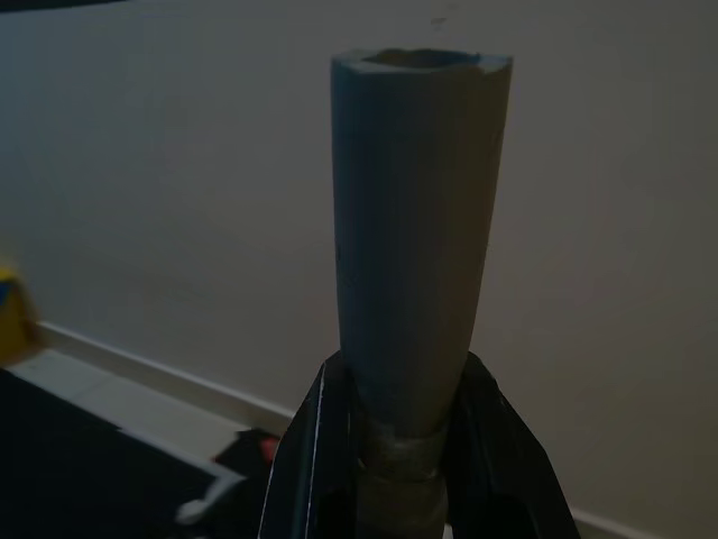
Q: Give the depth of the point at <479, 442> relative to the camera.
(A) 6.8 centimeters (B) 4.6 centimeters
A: A
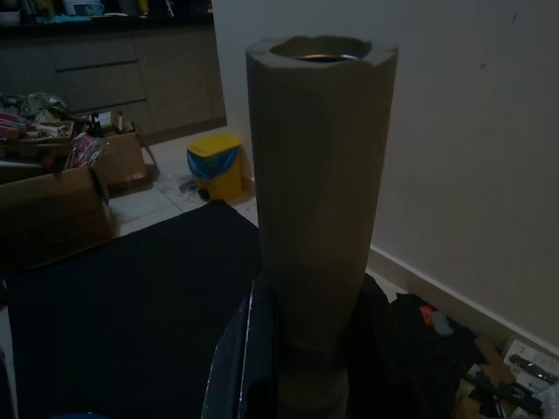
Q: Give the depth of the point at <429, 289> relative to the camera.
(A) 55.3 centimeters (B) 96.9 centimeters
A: B
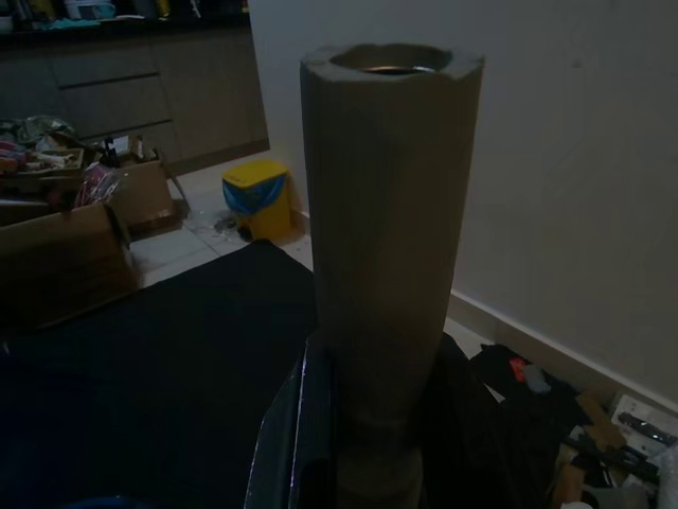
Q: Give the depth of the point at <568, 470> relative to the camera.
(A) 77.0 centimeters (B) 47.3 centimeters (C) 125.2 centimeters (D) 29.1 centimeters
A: A
